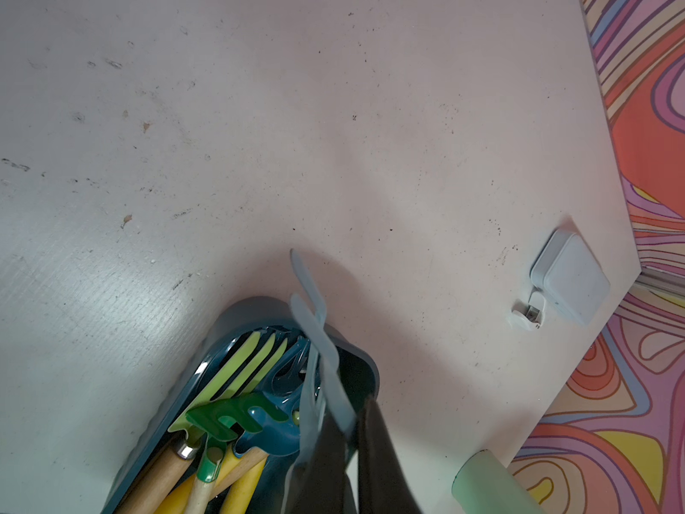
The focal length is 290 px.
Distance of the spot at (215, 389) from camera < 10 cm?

No.

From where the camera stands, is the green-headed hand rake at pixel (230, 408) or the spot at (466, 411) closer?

The green-headed hand rake at pixel (230, 408), I think.

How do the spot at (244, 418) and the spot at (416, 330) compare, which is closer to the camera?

Pretty sure it's the spot at (244, 418).

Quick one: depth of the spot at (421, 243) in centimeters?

About 32.6 cm from the camera.

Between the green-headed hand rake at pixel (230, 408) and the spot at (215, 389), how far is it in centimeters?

2.6 cm

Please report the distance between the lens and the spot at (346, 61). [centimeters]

Around 23.8 cm.

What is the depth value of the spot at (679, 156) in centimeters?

The camera is 40.8 cm from the spot at (679, 156).

